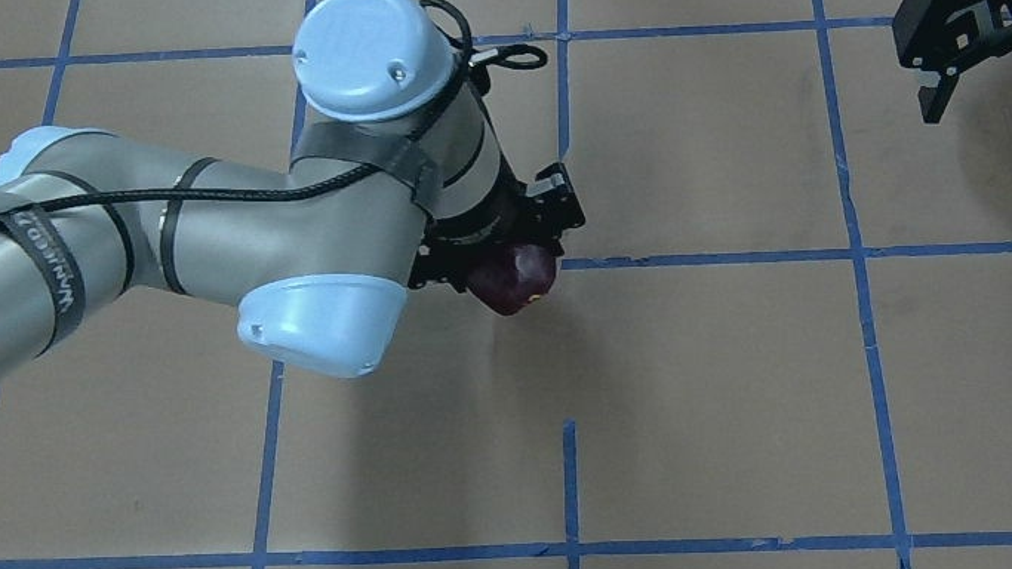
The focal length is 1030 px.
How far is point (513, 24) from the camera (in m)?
0.991
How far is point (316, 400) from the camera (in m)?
0.841
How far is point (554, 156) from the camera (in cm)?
93.2
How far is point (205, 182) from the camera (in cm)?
52.4
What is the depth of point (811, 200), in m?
0.899
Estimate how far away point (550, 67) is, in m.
0.961
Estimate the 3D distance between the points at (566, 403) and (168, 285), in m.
0.373
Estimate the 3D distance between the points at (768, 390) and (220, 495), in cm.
44.4
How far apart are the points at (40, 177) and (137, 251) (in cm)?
5.6
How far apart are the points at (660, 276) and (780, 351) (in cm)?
11.6
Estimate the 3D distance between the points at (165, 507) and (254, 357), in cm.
13.7
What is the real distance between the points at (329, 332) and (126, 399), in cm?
43.9
